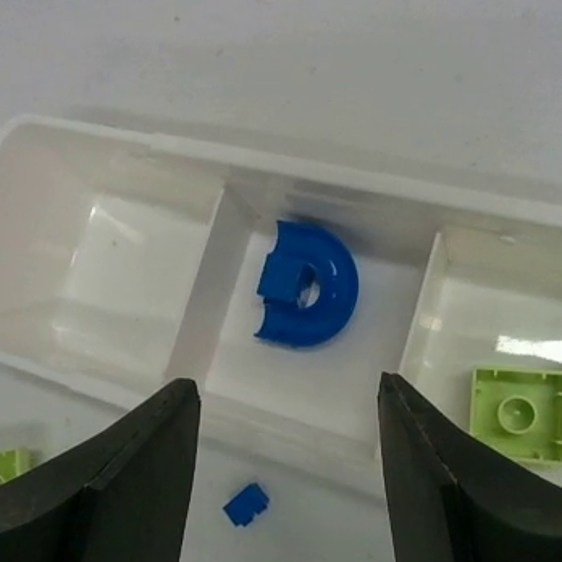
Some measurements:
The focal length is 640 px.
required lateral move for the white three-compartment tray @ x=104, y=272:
left
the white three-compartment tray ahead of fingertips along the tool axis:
127 mm
